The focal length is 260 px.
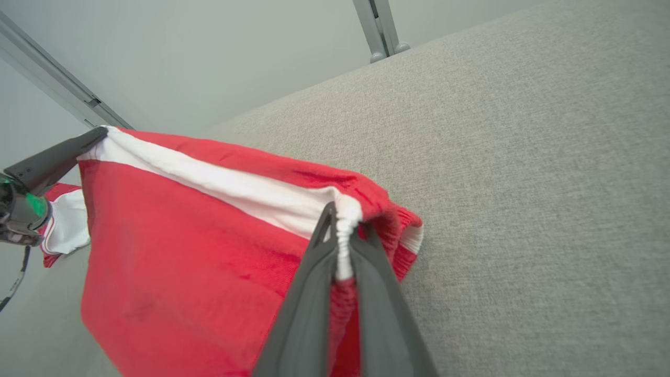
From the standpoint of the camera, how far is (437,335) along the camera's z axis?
0.131m

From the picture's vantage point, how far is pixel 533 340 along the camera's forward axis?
114 mm

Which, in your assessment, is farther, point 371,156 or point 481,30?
point 481,30

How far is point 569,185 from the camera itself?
5.67 inches

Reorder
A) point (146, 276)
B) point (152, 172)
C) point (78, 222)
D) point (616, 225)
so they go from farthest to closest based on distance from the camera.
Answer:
point (78, 222) > point (152, 172) > point (146, 276) > point (616, 225)

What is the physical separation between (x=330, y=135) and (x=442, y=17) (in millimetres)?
556

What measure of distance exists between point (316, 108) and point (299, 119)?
27mm

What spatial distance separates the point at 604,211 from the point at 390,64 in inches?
11.21

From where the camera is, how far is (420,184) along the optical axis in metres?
0.187

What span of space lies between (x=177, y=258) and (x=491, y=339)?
179 mm

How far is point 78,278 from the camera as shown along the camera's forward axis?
1.110ft

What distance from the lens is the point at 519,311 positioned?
0.399ft

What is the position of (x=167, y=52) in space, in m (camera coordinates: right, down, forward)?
(-0.504, -0.410, 0.758)

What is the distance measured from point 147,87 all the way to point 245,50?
0.410m

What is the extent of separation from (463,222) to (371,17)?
654 mm

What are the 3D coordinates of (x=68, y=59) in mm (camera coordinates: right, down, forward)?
(-881, -425, 804)

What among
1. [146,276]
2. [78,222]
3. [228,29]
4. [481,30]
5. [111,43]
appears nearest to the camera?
[146,276]

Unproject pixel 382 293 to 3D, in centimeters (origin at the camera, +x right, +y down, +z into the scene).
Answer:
(1.2, 2.6, 6.4)

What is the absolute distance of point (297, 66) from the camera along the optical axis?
75.2 centimetres

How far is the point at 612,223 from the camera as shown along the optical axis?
0.125 metres

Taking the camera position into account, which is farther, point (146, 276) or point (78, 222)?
point (78, 222)

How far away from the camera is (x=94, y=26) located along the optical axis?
0.714 meters

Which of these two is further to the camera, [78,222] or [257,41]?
[257,41]
